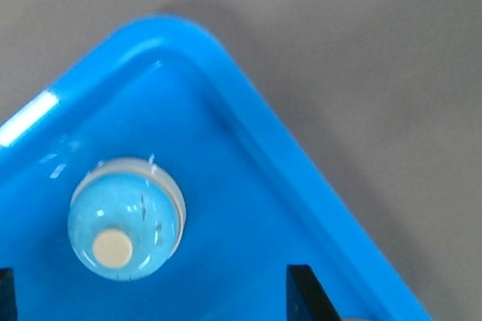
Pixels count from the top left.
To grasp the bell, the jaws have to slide left.
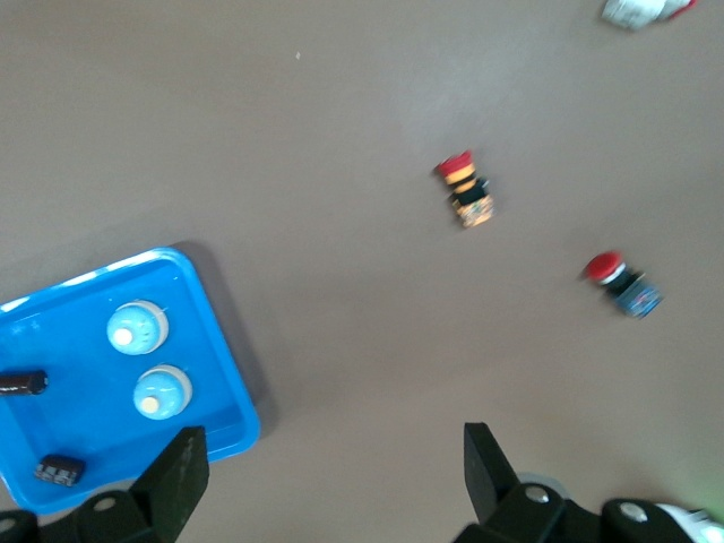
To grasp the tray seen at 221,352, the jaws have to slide left.
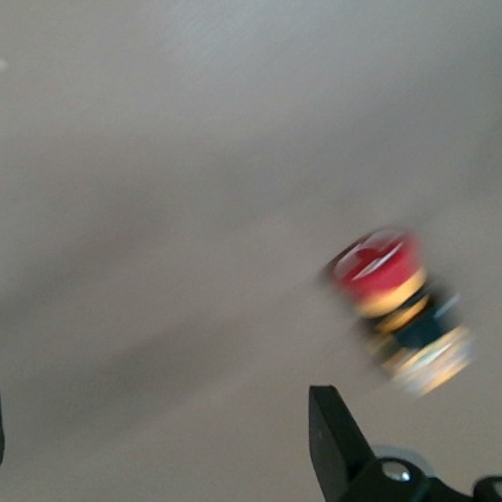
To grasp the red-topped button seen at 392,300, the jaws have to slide right.
